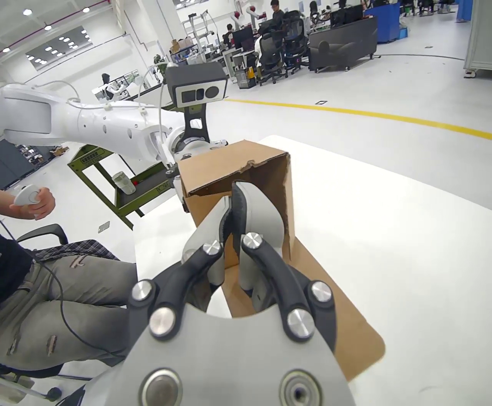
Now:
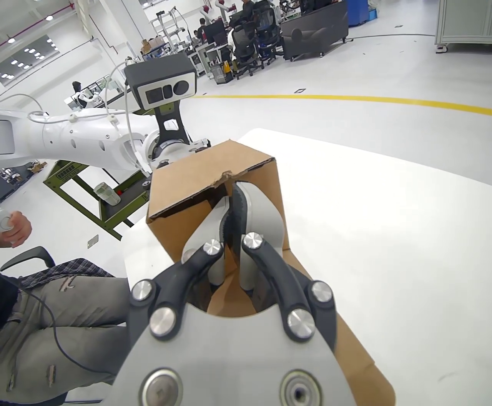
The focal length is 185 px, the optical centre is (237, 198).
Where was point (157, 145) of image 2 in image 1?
[181, 140]
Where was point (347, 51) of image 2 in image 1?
[373, 67]
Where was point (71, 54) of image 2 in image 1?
[103, 47]
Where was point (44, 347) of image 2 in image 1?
[49, 318]
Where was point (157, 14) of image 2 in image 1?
[189, 15]
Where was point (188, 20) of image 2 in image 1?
[218, 24]
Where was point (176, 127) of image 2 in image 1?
[200, 126]
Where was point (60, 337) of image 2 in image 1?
[65, 311]
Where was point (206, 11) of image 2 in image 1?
[237, 17]
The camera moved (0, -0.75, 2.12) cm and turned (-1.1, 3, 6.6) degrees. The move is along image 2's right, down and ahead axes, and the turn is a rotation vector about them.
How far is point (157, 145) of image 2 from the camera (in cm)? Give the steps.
Match in image 1: (181, 140)
Lens distortion: small
Without the rotation = (181, 140) rotated by (1.1, -3, -6.6) degrees = (163, 143)
Parallax in x = 163 − 157 = 6 px, too small to triangulate
Depth ≈ 25.7 cm
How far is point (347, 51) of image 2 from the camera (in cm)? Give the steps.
Match in image 1: (373, 67)
Lens distortion: too large to triangulate
Depth ≈ 292.0 cm
